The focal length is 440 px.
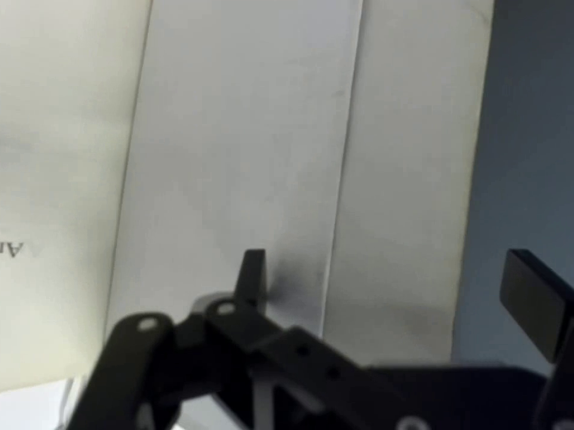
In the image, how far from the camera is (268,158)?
0.17 metres

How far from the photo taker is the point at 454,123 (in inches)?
5.26

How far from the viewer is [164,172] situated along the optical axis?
8.30 inches

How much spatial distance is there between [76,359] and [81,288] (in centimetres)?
3.6

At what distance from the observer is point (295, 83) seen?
0.532 ft

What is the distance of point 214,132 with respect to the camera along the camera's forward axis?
0.621ft

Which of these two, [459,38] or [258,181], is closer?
[459,38]

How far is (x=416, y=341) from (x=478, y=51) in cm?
9.1

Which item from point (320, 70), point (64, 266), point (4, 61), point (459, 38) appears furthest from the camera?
point (64, 266)

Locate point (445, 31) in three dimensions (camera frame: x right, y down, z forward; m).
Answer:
(0.050, -0.057, 0.136)

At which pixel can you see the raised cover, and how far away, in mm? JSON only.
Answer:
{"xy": [405, 162], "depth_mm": 138}

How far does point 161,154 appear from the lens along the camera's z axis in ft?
0.70

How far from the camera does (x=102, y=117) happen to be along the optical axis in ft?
0.72

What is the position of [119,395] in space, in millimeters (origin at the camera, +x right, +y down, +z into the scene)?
(-32, 35, 86)

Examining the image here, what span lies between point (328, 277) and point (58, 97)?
15.1 centimetres

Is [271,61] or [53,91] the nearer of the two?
[271,61]

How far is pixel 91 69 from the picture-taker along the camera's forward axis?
0.700 ft

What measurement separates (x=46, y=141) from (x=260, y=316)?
14.9cm
